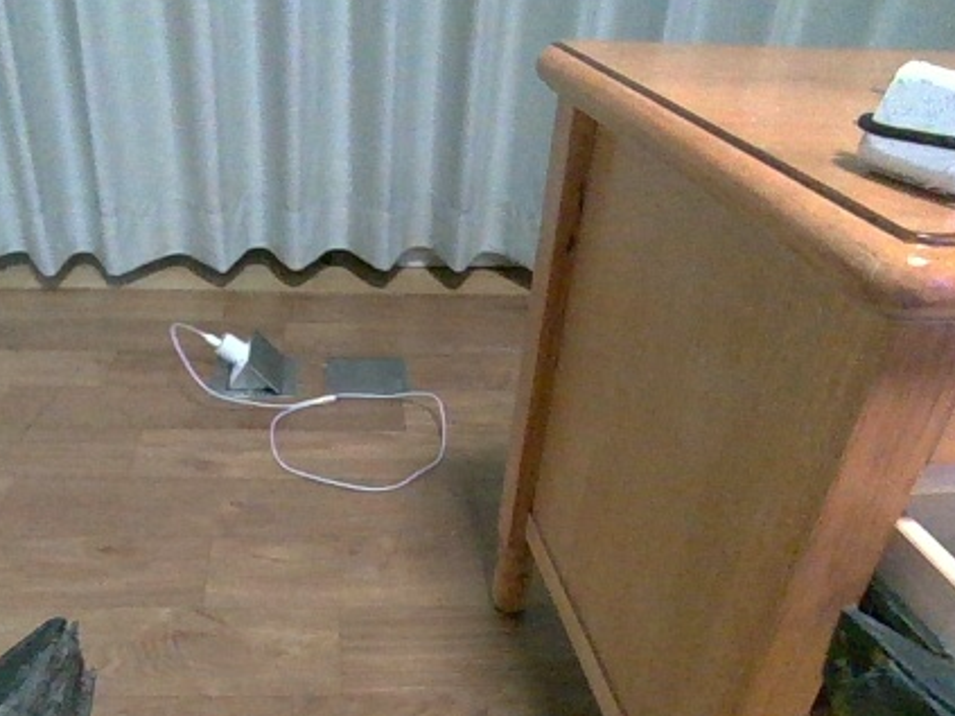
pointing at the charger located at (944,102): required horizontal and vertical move 20.2 centimetres right, 2.4 centimetres up
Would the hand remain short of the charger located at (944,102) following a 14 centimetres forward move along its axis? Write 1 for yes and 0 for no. 1
